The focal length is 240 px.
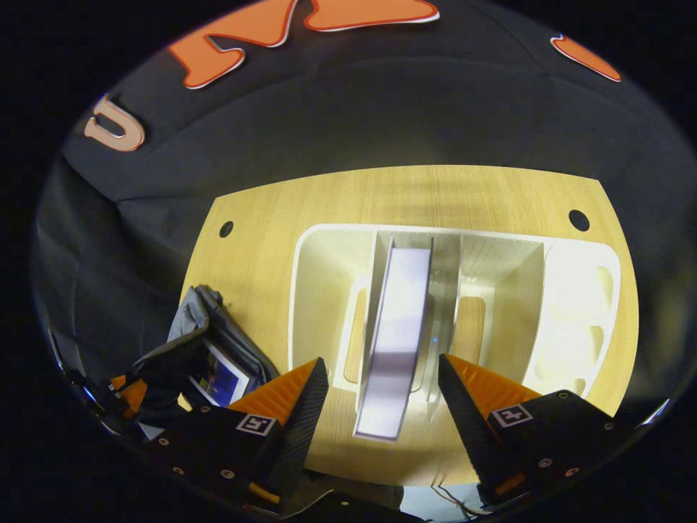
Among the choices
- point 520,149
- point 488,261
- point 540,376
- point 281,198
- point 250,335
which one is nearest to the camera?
point 540,376

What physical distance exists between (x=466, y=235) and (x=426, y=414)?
0.31 meters

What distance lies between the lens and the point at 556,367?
13.0cm

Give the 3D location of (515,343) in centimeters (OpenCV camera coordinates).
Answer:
(18.1, 10.2, 19.5)

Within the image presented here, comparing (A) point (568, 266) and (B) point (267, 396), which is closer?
(B) point (267, 396)

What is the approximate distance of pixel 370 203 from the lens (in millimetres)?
470

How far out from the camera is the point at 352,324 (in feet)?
1.24

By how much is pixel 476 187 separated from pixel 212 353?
69.8 cm

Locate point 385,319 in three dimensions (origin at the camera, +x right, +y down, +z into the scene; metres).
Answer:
(0.023, 0.042, 0.142)

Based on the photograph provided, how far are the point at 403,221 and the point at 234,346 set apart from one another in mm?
450

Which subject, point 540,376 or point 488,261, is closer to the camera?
point 540,376

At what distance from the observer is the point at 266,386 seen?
0.344ft

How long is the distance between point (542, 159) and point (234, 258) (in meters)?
0.77

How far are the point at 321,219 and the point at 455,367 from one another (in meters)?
0.44

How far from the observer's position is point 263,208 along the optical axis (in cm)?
58.8

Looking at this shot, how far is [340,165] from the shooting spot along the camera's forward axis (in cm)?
49.4

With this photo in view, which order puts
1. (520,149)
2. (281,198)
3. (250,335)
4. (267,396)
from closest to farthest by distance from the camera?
(267,396) → (520,149) → (250,335) → (281,198)

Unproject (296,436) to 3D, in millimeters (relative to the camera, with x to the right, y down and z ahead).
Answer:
(-25, 84, 71)

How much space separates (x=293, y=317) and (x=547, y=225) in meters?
0.46

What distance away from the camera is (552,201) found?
1.063 ft

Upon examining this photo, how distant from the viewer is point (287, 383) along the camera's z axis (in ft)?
0.36

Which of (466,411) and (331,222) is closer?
(466,411)

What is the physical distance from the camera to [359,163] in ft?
1.56
